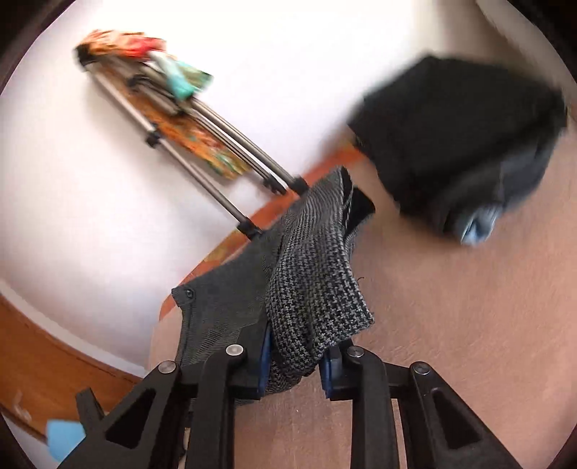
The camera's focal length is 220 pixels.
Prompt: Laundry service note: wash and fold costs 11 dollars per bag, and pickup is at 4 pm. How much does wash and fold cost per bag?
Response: 11 dollars

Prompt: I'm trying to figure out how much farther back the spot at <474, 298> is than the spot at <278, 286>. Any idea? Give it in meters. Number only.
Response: 0.024

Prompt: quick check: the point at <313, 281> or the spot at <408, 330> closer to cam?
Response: point at <313, 281>

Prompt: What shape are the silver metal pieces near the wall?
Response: They are long, straight, thin tubes.

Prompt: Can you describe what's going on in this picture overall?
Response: A two-jawed black gripper reaches toward a bunched-up dark grey knitted or woven cloth on a light brown surface. Behind it, metal tubes with colourful fabric on them lean near a pale wall, and a pile of dark cloth sits off to the right.

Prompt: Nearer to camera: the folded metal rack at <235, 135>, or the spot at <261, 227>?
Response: folded metal rack at <235, 135>

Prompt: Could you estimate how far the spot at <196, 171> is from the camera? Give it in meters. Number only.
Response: 0.287

